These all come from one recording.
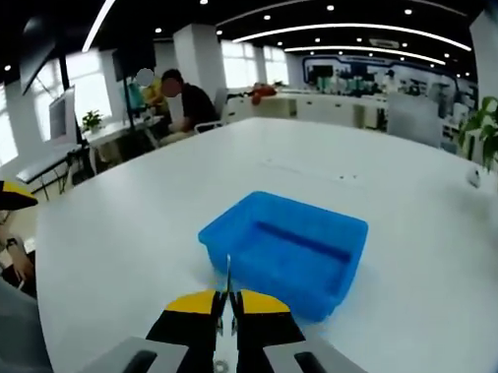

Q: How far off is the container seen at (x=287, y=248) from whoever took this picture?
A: Approx. 0.26 m.
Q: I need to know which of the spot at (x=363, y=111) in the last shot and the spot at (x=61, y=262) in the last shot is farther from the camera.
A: The spot at (x=363, y=111) in the last shot.
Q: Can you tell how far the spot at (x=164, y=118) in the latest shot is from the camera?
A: Approx. 2.24 m.
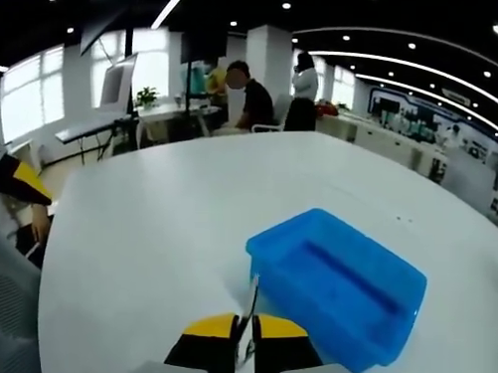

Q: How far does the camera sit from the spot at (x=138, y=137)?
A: Approx. 1.73 m.
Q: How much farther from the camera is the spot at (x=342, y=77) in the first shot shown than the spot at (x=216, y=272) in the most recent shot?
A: 4.38 m.
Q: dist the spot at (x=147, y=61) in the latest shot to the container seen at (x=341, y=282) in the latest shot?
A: Approx. 4.58 m.
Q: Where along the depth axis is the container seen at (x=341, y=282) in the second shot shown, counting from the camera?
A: Approx. 0.21 m.
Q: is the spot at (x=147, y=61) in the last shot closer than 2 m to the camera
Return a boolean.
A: False
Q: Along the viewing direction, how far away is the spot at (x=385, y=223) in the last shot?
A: Approx. 0.33 m.
